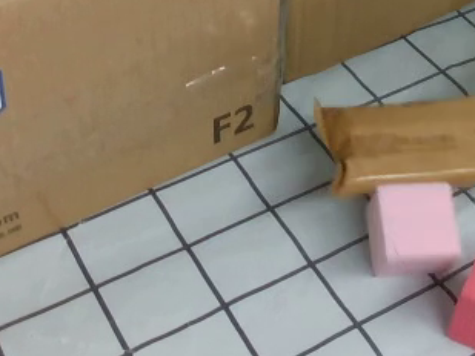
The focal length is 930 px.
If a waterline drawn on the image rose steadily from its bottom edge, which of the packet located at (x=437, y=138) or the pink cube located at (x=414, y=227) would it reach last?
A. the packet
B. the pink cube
A
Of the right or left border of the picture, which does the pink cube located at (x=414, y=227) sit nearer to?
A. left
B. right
B
